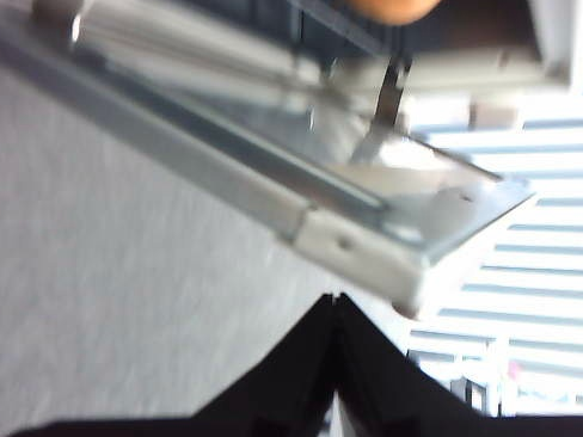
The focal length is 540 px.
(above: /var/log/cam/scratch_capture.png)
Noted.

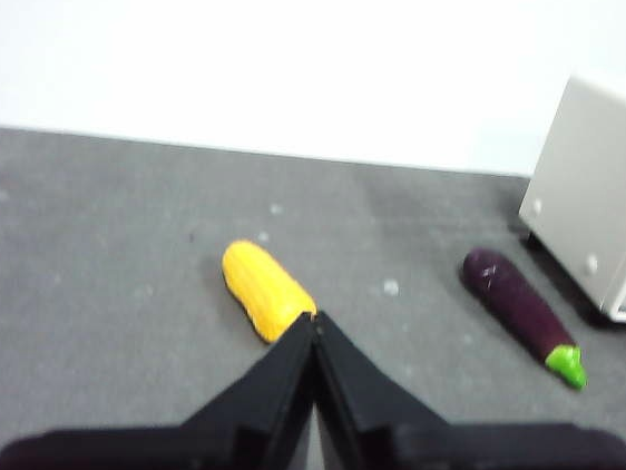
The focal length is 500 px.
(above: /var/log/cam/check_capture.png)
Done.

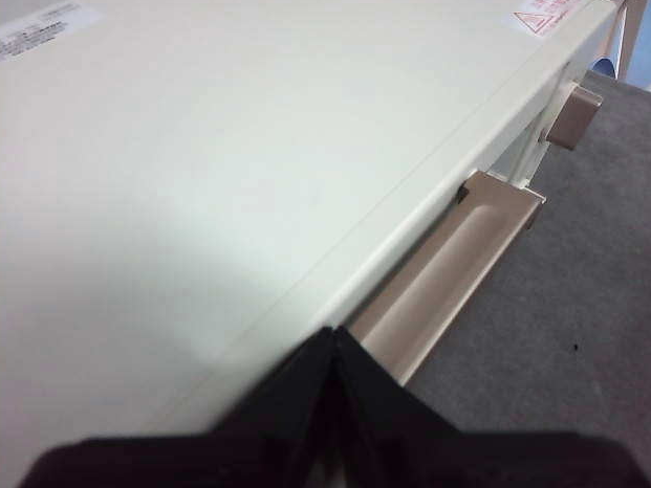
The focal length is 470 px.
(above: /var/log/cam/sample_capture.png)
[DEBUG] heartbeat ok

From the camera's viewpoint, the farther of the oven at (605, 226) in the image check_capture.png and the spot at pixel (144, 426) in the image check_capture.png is the oven at (605, 226) in the image check_capture.png.
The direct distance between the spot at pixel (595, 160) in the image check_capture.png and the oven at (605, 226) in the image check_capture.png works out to 6.8 cm.
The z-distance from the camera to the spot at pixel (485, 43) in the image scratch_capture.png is 30.6 cm.
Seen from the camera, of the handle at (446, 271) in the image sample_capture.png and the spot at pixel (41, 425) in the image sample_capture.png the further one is the handle at (446, 271) in the image sample_capture.png.
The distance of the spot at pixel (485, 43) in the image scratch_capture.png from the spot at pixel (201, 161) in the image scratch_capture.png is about 23.5 cm.
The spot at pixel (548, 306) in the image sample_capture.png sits 36.6 cm from the camera.
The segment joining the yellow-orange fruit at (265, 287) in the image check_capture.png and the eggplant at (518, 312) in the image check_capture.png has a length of 22.5 cm.
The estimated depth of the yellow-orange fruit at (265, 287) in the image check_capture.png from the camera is 40.7 cm.
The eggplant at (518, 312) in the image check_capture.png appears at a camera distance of 44.9 cm.
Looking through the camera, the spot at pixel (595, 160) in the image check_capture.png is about 49.1 cm away.
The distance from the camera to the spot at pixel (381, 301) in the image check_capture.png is 47.5 cm.
